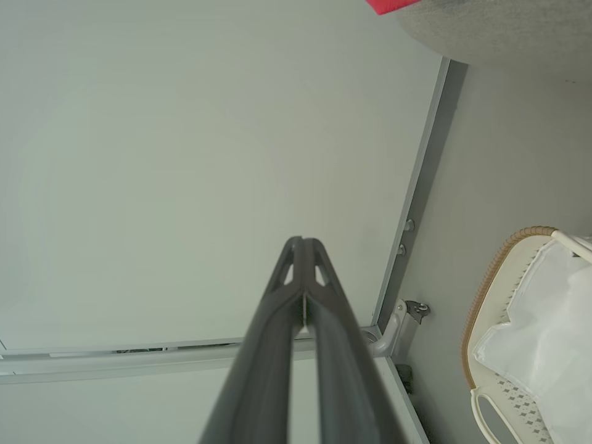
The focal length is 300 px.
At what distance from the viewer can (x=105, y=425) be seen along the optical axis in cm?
68.2

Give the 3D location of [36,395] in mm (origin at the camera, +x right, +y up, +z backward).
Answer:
(-645, -432, -717)

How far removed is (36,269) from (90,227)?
0.641ft

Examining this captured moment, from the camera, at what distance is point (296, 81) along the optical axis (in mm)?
620

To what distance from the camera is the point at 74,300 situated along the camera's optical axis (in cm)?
80.0

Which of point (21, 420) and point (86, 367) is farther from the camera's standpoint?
point (86, 367)

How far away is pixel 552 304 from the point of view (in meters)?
0.43

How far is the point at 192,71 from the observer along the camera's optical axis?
23.09 inches

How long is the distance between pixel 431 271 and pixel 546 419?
1.420ft

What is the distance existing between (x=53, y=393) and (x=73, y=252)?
360mm

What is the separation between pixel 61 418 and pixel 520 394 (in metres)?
0.94

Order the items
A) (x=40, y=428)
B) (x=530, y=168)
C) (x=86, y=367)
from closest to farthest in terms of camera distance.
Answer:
(x=530, y=168)
(x=40, y=428)
(x=86, y=367)

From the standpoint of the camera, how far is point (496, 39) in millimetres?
234

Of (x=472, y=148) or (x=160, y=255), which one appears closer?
(x=472, y=148)

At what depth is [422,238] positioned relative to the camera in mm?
859

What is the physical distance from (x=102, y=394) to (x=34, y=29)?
0.81 meters

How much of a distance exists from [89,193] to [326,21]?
2.016 feet

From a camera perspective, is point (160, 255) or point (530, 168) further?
point (160, 255)

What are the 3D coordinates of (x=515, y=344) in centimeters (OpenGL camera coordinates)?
(33.8, -18.9, -46.0)

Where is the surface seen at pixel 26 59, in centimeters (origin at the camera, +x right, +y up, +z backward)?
(-49.3, 29.8, -52.4)

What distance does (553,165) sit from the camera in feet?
1.56

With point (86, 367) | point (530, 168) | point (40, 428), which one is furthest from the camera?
point (86, 367)

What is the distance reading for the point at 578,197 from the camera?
44.0 centimetres
